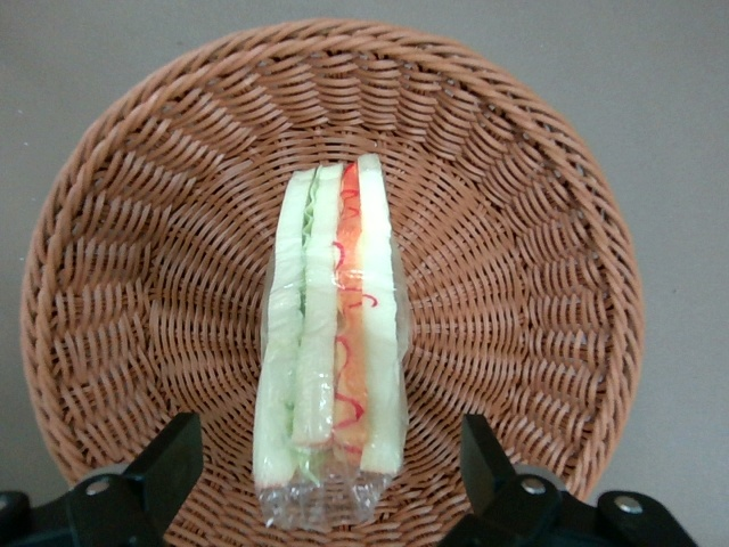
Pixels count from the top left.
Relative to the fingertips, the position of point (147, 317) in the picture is higher.
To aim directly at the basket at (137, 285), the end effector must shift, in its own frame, up.
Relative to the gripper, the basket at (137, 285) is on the left.
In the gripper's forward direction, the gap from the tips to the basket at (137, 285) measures 9 cm.
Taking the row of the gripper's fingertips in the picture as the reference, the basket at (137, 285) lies above it.
